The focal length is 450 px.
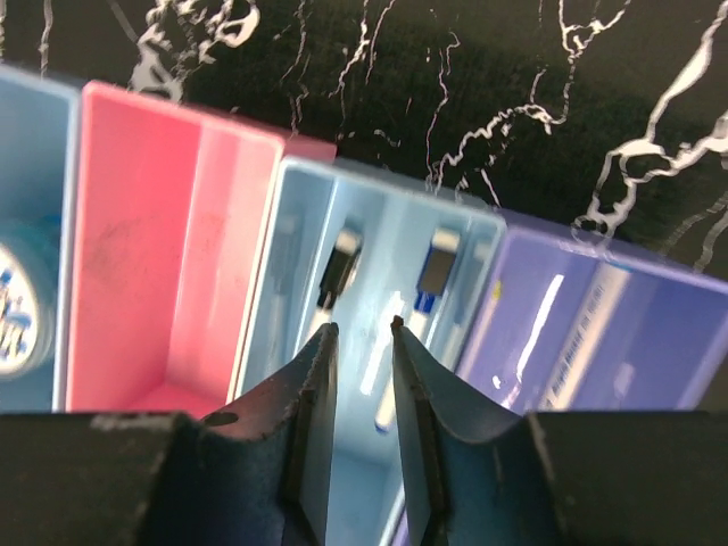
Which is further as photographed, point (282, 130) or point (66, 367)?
point (282, 130)

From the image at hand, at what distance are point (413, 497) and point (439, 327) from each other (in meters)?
0.129

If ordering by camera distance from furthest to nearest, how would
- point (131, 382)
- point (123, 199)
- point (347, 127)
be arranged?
point (131, 382), point (347, 127), point (123, 199)

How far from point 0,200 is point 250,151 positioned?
0.394 feet

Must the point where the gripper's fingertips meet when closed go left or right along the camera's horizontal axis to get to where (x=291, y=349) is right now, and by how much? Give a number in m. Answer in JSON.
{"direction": "left", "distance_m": 0.038}

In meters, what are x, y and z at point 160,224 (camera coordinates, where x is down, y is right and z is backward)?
(-0.025, -0.099, -0.212)

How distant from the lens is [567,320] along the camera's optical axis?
0.207m

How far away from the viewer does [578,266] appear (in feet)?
0.654

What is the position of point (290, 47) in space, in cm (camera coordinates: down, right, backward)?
(-10.6, -3.6, -20.3)

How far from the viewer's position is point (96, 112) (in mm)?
154

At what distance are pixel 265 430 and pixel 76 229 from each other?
0.464ft

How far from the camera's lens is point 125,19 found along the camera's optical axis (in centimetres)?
21.4

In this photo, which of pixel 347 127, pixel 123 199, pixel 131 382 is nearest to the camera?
pixel 123 199

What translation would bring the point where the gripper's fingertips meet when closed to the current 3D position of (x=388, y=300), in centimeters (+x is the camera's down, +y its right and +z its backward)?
(-0.8, 1.2, -7.3)

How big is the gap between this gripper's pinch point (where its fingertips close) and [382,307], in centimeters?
7.5

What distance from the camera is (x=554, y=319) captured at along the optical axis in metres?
0.208

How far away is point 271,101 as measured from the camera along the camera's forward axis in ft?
0.693

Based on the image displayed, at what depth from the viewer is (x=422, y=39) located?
19.2cm

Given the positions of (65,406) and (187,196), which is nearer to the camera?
(65,406)

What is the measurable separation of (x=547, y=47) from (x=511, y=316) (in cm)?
11.8

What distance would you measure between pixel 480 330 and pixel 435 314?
2.3 cm

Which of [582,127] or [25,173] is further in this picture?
[25,173]

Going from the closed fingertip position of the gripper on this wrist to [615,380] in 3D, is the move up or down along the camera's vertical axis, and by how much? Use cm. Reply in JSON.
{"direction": "down", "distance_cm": 2.8}

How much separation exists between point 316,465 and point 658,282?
0.551 feet

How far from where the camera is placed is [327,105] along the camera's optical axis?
0.679ft

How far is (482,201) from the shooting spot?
0.664 ft

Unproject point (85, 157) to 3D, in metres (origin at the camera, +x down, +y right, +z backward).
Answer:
(-0.043, -0.101, -0.157)
